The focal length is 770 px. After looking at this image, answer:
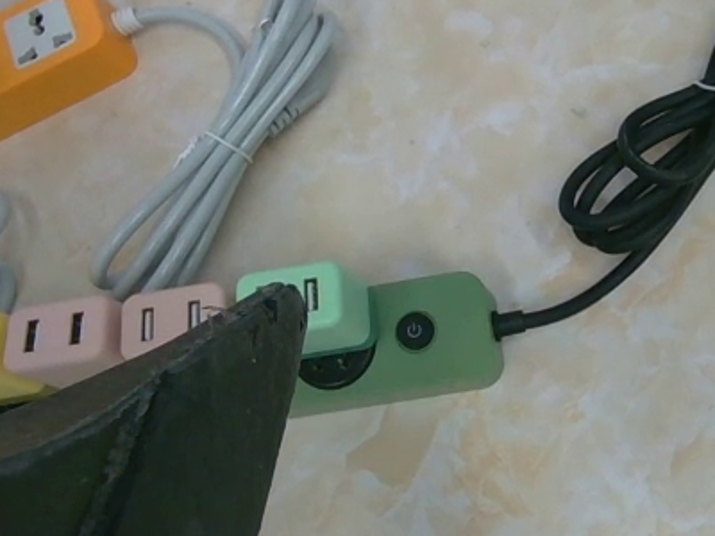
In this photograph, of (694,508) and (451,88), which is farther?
(451,88)

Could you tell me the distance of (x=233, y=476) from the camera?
0.408ft

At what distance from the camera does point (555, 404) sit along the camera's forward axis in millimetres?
325

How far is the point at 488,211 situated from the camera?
357 mm

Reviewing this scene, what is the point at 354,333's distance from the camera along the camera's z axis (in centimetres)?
30.0

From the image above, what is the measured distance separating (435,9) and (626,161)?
150 mm

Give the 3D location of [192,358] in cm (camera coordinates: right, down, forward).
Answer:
(-2.1, 1.2, 11.2)

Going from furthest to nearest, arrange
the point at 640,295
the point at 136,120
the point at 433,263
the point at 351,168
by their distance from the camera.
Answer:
the point at 136,120 → the point at 351,168 → the point at 433,263 → the point at 640,295

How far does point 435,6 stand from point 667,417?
0.776ft

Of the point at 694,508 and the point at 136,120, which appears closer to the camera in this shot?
the point at 694,508

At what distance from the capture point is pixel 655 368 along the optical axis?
1.033ft

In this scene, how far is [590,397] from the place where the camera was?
12.61 inches

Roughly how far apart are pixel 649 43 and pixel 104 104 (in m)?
0.289

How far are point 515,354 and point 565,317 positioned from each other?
0.092 ft

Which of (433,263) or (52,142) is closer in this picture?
(433,263)

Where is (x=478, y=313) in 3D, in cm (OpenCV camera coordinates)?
(5.0, 1.9, 31.7)

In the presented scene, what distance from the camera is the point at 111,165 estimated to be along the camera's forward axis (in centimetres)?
43.0

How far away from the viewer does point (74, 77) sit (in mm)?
432

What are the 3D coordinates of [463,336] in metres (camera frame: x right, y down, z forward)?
(0.044, 0.028, 0.316)

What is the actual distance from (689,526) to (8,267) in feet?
1.099

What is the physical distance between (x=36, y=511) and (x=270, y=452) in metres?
0.065

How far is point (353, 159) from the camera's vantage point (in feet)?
1.271

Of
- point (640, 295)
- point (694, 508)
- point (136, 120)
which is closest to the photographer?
point (694, 508)
